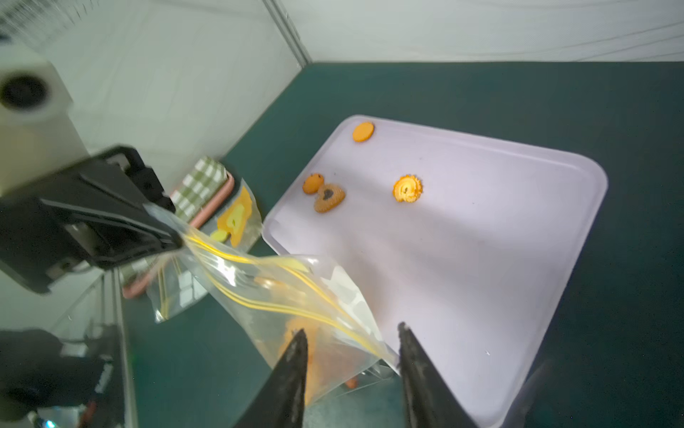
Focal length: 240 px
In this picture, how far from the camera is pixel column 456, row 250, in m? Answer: ~0.259 metres
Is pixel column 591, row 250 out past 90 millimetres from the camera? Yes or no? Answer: Yes
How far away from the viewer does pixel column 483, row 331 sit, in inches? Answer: ~8.4 inches
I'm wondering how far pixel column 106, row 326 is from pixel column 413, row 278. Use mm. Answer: ~604 millimetres
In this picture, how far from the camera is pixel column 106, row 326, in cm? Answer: ~47.0 centimetres
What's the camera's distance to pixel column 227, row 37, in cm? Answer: ~62.5 centimetres
